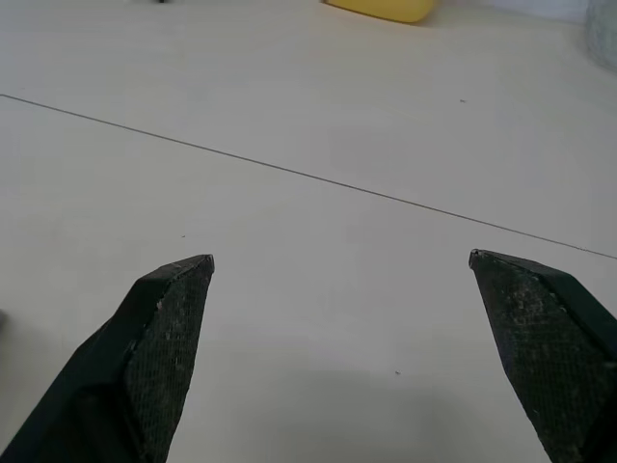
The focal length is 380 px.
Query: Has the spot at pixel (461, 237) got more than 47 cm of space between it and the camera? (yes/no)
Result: No.
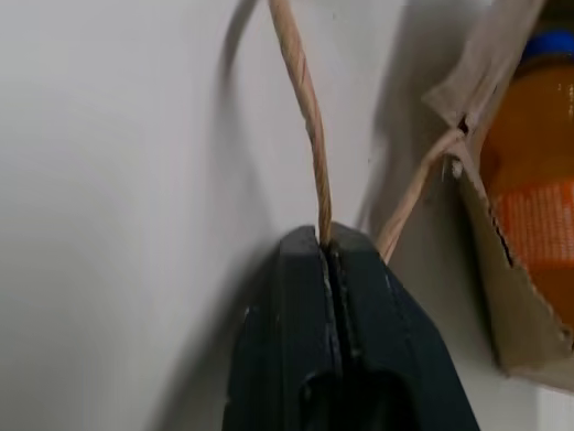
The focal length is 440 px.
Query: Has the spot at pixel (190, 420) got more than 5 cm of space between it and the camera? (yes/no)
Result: Yes.
